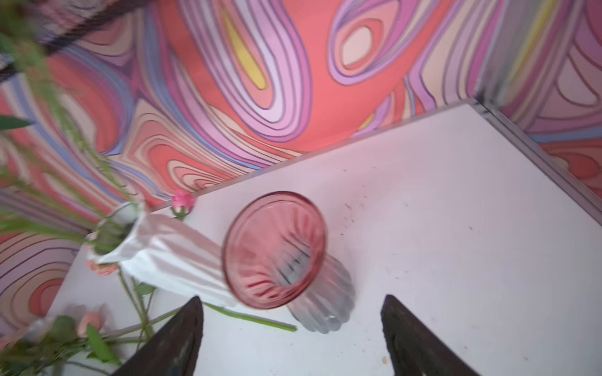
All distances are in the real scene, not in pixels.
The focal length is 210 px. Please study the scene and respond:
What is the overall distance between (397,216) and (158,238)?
0.367 m

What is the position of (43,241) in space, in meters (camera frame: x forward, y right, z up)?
(0.624, -0.729, -0.149)

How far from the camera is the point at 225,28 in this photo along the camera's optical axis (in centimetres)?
35.9

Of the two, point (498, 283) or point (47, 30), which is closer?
point (498, 283)

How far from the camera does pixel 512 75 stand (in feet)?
1.342

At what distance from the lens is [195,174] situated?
58.8 cm

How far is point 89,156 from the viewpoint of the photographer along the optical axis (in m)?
0.522

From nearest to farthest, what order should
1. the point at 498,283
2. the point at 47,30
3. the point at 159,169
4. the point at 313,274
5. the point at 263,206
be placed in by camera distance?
1. the point at 313,274
2. the point at 263,206
3. the point at 498,283
4. the point at 47,30
5. the point at 159,169

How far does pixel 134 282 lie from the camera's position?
490 millimetres

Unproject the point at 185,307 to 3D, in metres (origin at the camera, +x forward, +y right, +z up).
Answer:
(0.086, -0.042, -0.046)

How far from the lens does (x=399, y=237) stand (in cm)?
35.3

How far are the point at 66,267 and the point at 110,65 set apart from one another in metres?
0.642

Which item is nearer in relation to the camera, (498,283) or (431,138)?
(498,283)

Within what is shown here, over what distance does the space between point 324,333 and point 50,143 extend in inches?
27.52

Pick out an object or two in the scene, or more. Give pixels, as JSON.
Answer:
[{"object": "empty pink-and-grey glass vase", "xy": [275, 251]}]

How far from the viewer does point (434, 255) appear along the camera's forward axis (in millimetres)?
321

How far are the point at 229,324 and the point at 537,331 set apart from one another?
1.380 ft

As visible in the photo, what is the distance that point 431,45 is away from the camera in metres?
0.396
